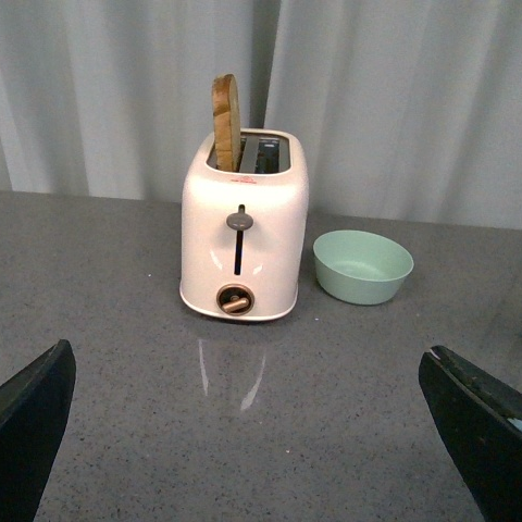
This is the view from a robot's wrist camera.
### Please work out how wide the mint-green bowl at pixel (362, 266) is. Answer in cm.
About 11.4 cm.

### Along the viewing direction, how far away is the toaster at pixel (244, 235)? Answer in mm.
About 411 mm.

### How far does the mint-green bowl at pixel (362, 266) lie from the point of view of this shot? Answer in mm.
About 589 mm.

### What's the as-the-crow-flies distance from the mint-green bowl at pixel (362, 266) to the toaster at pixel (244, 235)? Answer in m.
About 0.252 m.

